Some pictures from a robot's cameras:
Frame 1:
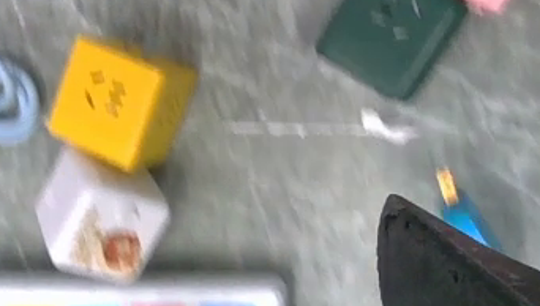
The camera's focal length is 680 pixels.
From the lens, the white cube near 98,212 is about 14.5 inches away.
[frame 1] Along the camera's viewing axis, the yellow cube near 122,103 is 14.6 inches out.
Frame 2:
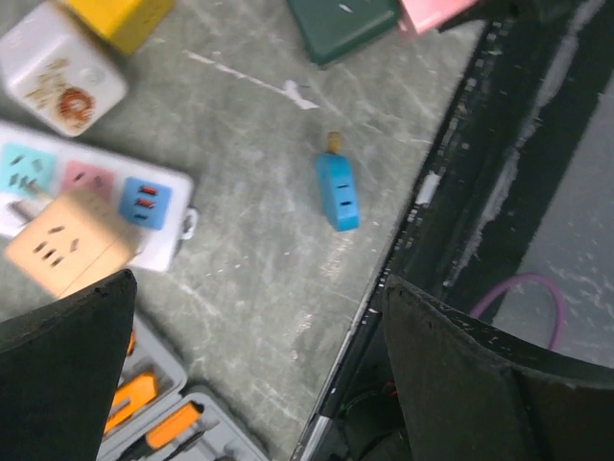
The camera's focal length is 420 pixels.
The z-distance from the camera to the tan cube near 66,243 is 9.4 inches.
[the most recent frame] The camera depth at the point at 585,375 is 2.7 inches.
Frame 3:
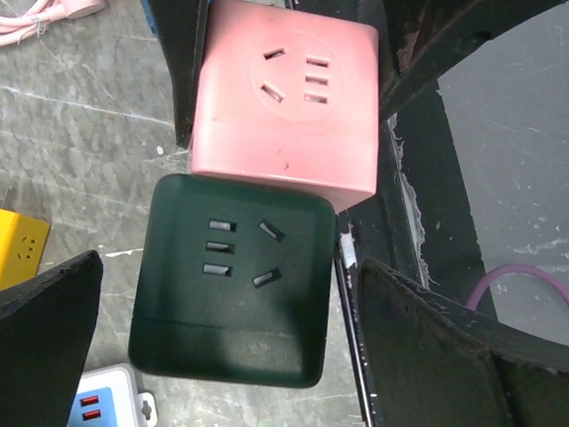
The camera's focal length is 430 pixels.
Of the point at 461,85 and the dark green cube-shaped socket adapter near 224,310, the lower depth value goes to the dark green cube-shaped socket adapter near 224,310.
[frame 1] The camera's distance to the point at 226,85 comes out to 16.5 inches.
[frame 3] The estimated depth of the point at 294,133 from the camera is 5.2 inches.
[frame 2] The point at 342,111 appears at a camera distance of 13.7 inches.
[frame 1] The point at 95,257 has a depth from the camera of 15.1 inches.
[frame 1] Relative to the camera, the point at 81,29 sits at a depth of 17.1 inches.
